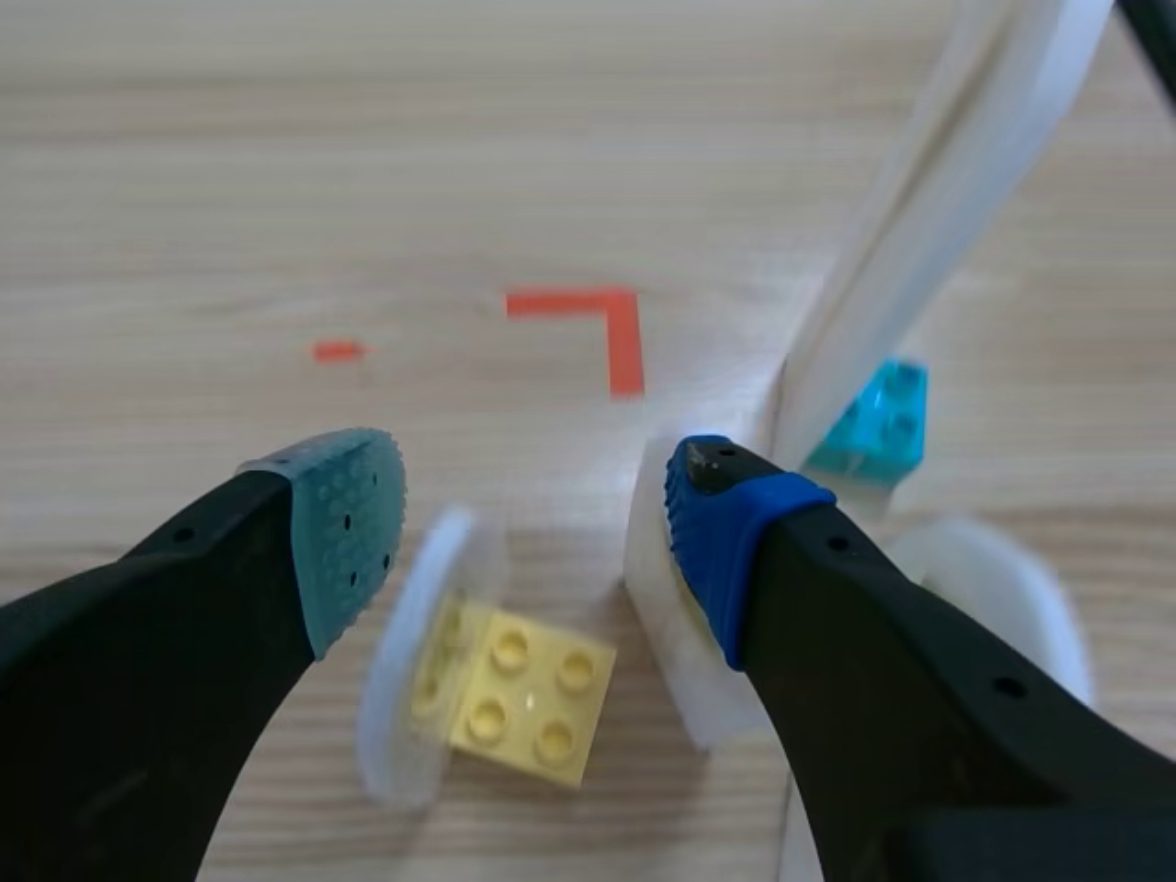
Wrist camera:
A gripper sweeps horizontally across the image from the left edge to the right edge. Which does it pass first, the small yellow block at (533, 699) or the turquoise brick at (871, 445)? Return JSON.
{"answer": "the small yellow block"}
Suppose something hits the small yellow block at (533, 699) on the side opposite the turquoise brick at (871, 445). Does the small yellow block at (533, 699) move left or right in the image? Return JSON.
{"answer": "right"}
Which of the turquoise brick at (871, 445) or the small yellow block at (533, 699) sits with a smaller gap to the image's upper border? Return JSON.
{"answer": "the turquoise brick"}
